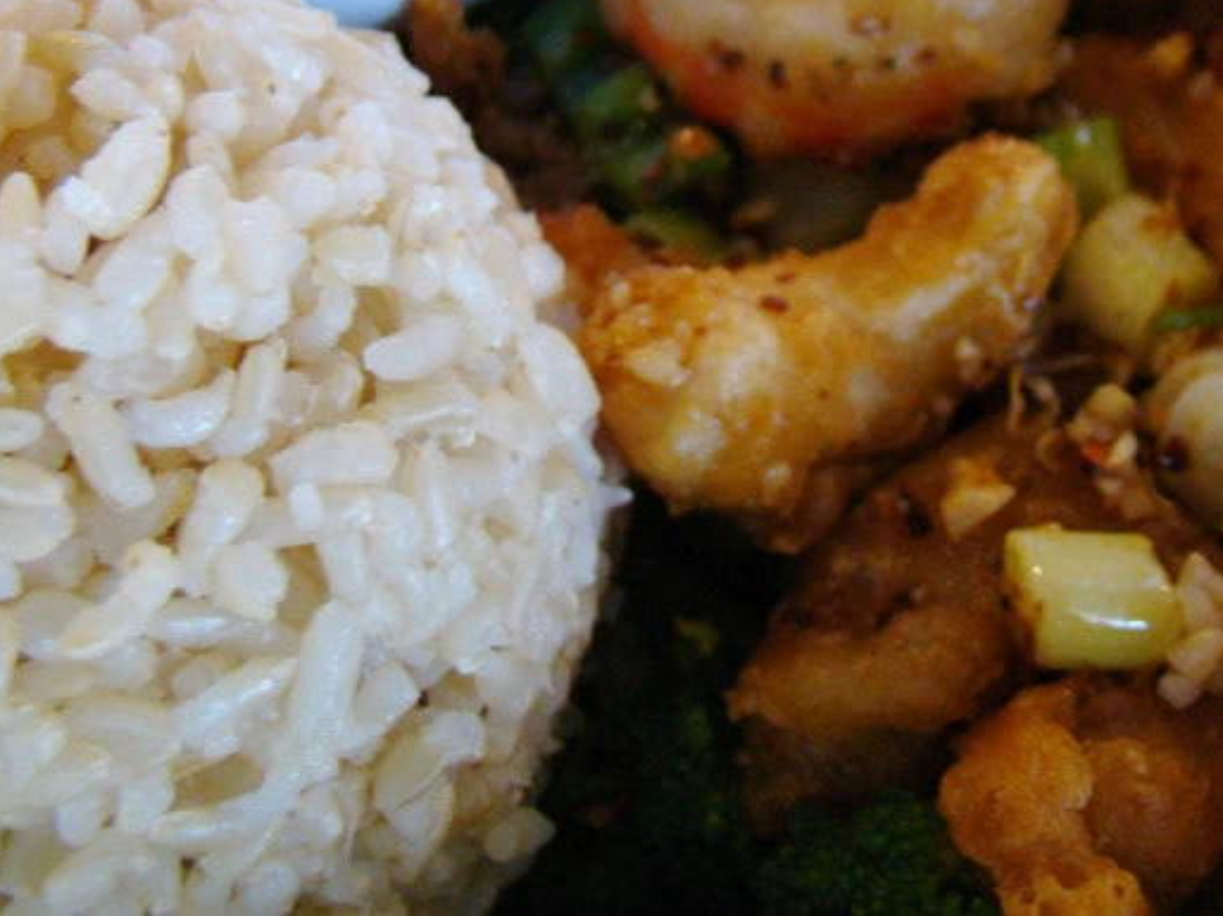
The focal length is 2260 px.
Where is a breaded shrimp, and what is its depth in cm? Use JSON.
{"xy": [831, 341], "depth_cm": 21.4}
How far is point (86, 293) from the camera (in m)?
0.183
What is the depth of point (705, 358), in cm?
20.8
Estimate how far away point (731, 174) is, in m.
0.246
